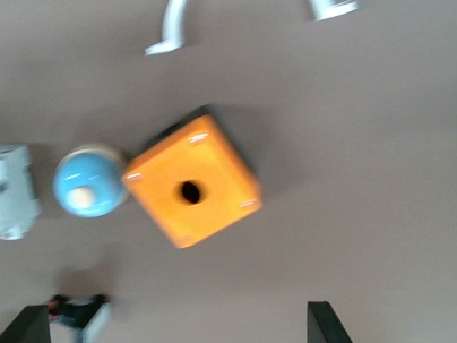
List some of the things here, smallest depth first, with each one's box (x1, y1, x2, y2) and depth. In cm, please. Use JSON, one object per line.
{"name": "orange box", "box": [123, 111, 261, 248], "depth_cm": 33.8}
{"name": "blue round object", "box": [53, 149, 128, 217], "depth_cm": 36.4}

